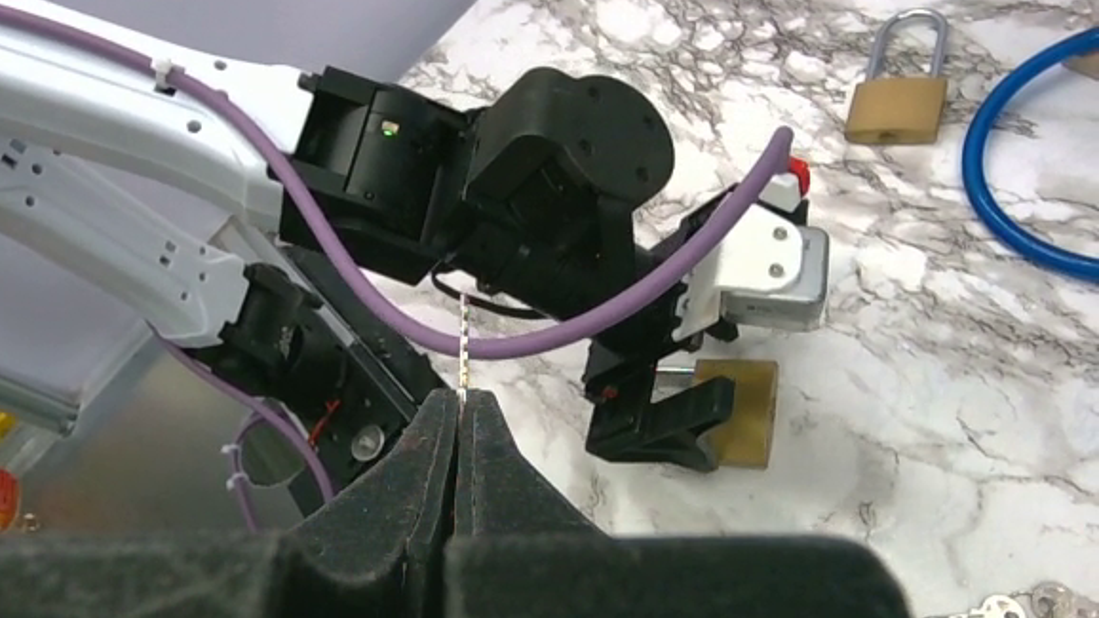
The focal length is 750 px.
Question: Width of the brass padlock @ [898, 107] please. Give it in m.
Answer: I'd estimate 0.057 m.

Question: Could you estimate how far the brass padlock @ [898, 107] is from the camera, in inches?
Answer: I'd estimate 19.7 in.

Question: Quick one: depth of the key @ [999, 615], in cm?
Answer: Depth: 36.2 cm.

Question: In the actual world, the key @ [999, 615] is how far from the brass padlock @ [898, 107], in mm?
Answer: Looks like 319 mm.

